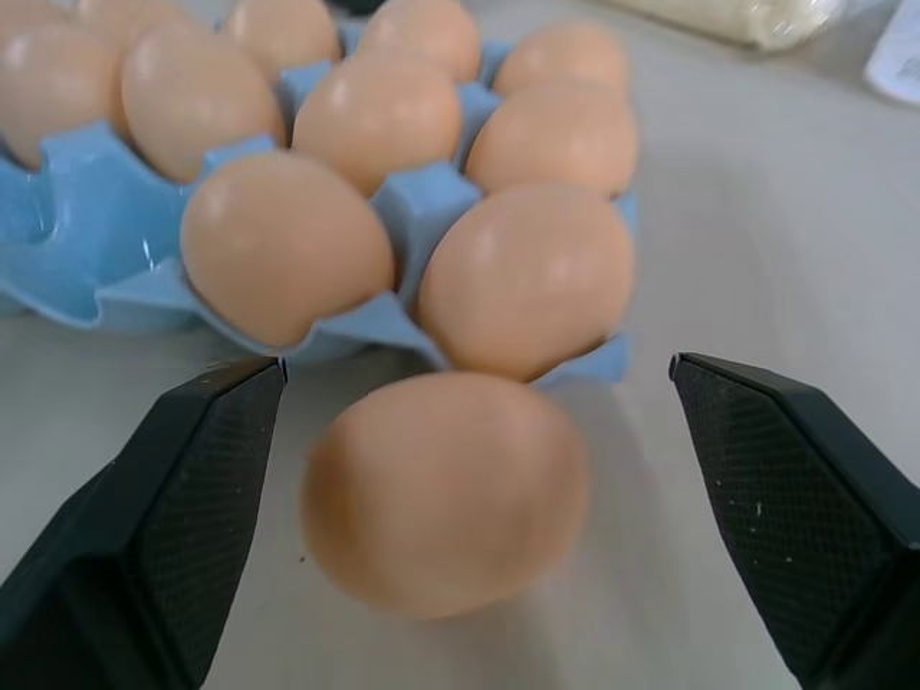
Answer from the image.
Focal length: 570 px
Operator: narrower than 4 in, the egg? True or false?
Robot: True
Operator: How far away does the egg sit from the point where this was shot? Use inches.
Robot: Close to 3.2 in.
